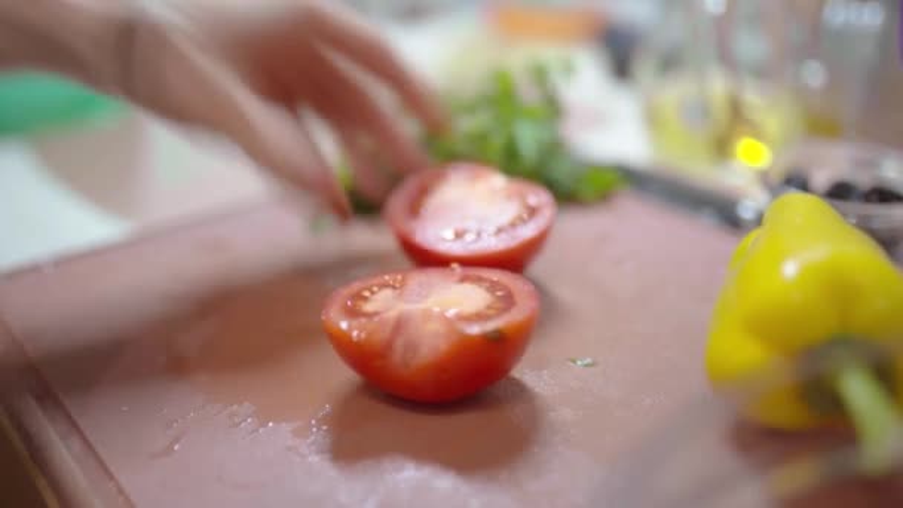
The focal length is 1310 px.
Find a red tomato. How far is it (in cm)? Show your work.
Location: (432, 329)
Endpoints: (328, 336), (535, 323)
Size in the image = sqrt((535 - 328)^2 + (336 - 323)^2) = 207 px
Actual size ≈ 6.8 cm
Depth = focal length * actual size / size in the image = 1310 * 6.8 / 207 = 43.0 cm
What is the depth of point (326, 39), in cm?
57.1
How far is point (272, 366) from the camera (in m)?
0.47
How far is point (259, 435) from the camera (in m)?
0.43
